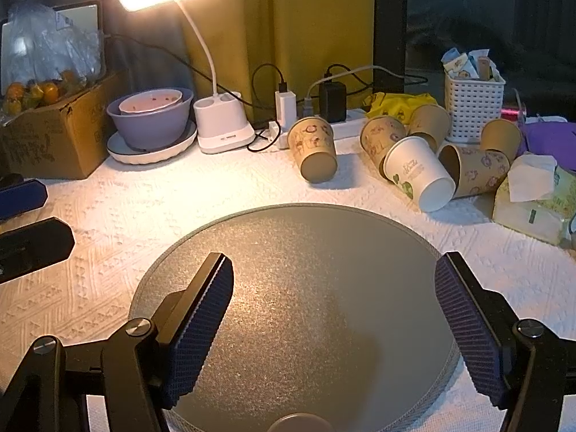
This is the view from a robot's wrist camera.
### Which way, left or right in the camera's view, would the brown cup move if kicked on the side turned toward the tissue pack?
left

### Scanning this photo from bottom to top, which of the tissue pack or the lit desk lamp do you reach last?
the lit desk lamp

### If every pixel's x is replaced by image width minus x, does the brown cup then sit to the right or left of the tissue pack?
right

